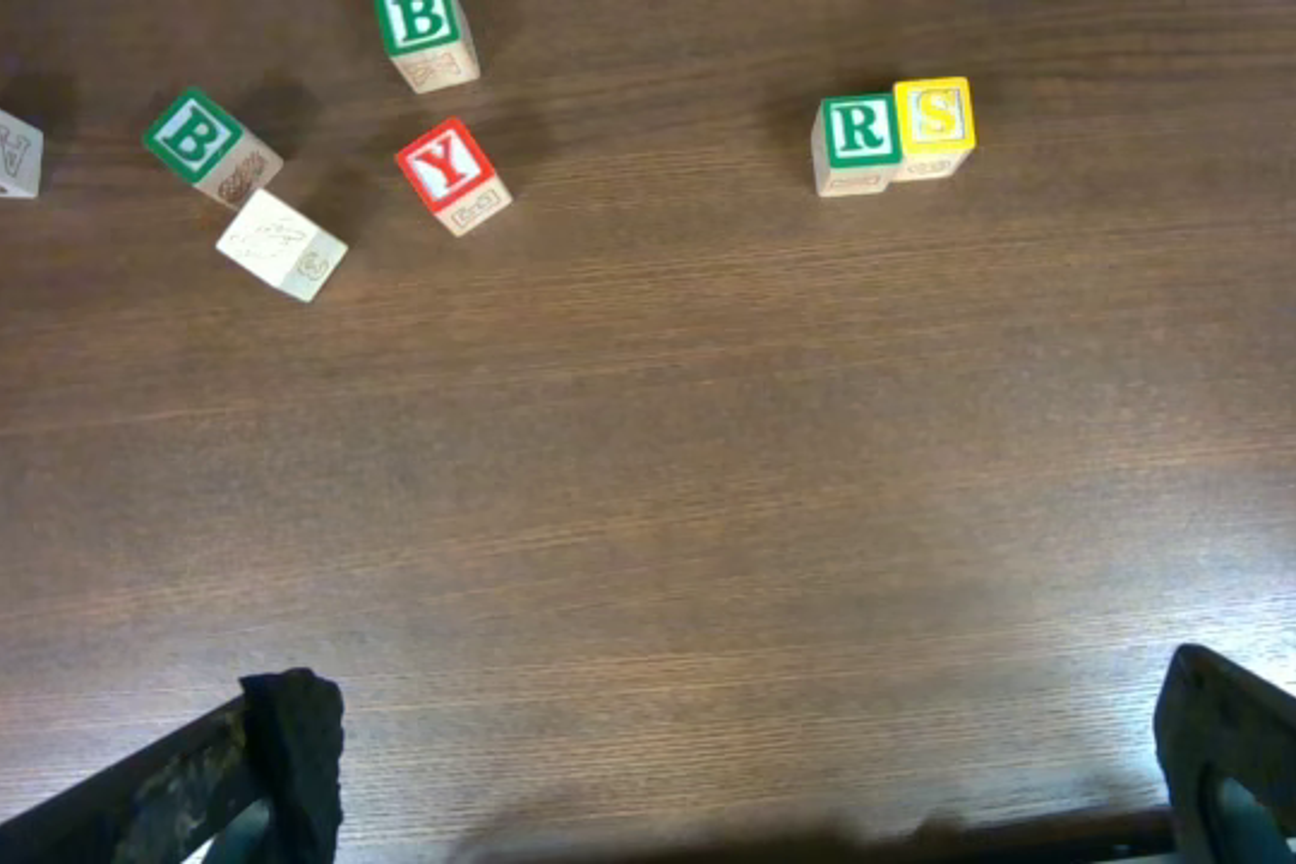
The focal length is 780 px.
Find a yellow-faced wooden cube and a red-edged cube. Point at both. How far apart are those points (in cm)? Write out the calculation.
Yellow-faced wooden cube: pixel (934, 111), depth ≈ 31.3 cm
Red-edged cube: pixel (445, 164), depth ≈ 30.7 cm
Gap across the image ≈ 19.7 cm
Depth gap = 31.3 - 30.7 = 0.6 cm
Straight-line distance = √(gap across the image² + depth gap²) = √(19.7² + 0.6²) = 19.7 cm
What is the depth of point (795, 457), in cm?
33.5
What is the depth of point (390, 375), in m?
0.33
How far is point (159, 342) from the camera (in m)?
0.33
